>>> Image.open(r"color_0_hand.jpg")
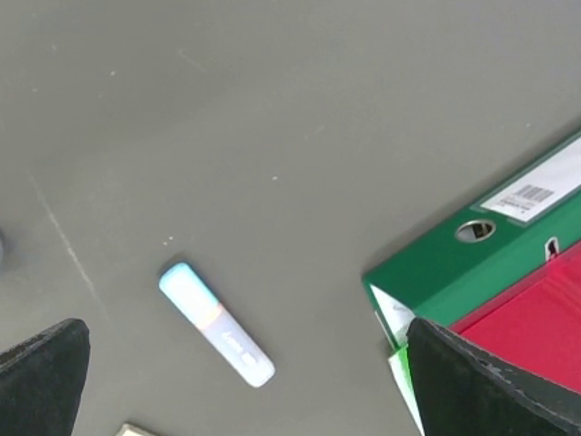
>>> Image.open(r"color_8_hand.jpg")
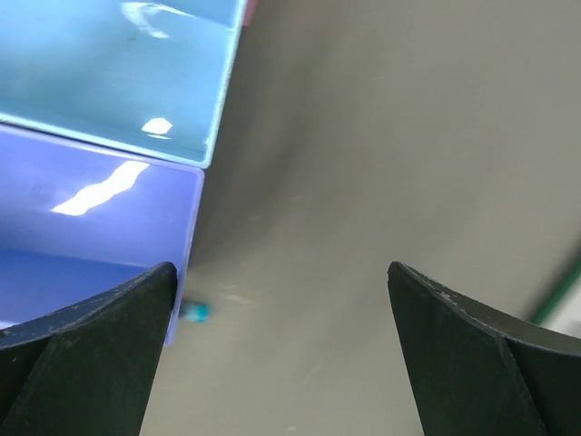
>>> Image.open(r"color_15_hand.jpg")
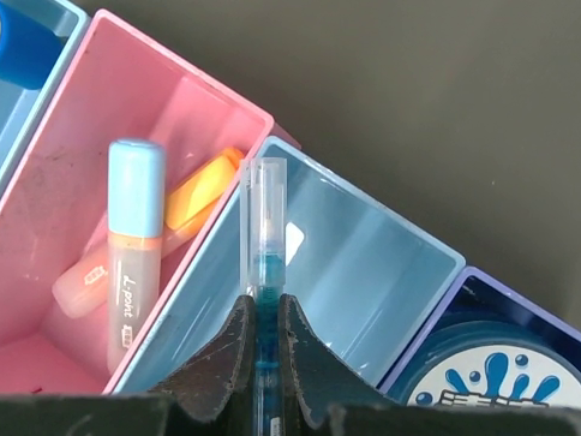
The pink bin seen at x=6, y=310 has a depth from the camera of 0.208 m.
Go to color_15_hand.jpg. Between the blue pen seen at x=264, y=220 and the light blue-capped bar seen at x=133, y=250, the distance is 0.089 m.
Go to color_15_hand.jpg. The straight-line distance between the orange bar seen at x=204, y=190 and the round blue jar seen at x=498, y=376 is 0.135 m.
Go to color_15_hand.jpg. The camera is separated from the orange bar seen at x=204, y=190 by 0.207 m.
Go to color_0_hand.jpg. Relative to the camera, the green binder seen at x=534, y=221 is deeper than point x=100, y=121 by 0.079 m.
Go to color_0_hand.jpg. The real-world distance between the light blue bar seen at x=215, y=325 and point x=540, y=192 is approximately 0.271 m.
